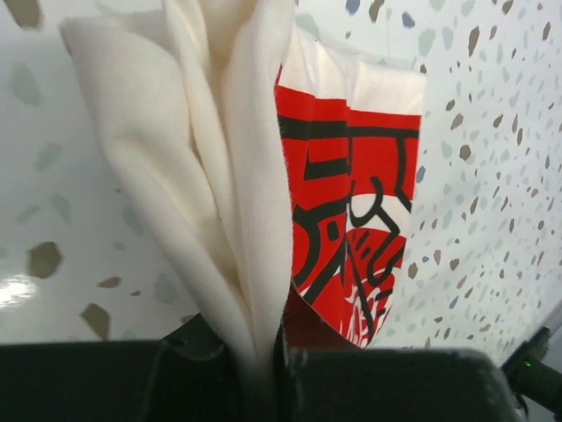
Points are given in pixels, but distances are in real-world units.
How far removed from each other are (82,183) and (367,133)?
0.184 metres

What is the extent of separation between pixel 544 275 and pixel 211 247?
673mm

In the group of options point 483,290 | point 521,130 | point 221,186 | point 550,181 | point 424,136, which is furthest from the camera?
point 550,181

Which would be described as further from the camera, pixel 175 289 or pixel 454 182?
pixel 454 182

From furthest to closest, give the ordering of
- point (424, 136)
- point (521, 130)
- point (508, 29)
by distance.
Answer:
point (521, 130), point (508, 29), point (424, 136)

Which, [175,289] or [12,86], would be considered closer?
[12,86]

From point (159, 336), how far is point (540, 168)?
1.652ft

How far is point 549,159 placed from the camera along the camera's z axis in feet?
1.513

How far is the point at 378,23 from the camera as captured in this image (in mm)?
243

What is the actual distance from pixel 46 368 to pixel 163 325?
7.64 inches

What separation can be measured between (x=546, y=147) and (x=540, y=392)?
39.8cm

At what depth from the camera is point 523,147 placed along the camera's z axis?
41.1cm

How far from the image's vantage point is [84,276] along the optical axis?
0.180m

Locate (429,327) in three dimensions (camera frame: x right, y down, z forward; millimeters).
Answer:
(172, 135, 394)

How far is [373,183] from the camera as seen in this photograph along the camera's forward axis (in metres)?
0.264

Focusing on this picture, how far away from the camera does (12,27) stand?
0.142 m

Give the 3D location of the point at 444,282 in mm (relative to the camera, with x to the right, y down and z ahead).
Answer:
(185, 81, 386)

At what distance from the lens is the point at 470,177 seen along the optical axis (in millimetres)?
361

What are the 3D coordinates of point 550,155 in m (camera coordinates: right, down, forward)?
(0.364, -0.075, 0.458)

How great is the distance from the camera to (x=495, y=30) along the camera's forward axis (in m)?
0.320

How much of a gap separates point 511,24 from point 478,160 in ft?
0.433

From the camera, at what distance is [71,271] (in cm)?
17.6

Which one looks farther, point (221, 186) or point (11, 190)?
point (11, 190)
